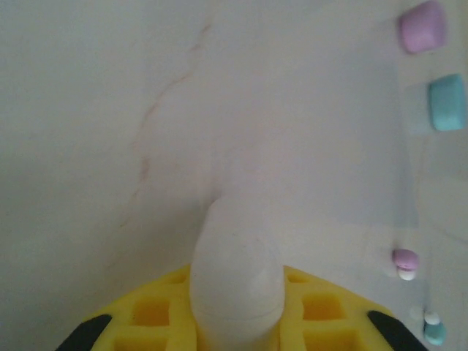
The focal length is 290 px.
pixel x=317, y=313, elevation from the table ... 51 mm
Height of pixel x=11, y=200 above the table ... 0 mm
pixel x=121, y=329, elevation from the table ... 33 mm
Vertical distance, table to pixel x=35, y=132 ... 0 mm
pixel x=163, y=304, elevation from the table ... 28 mm
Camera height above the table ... 92 mm
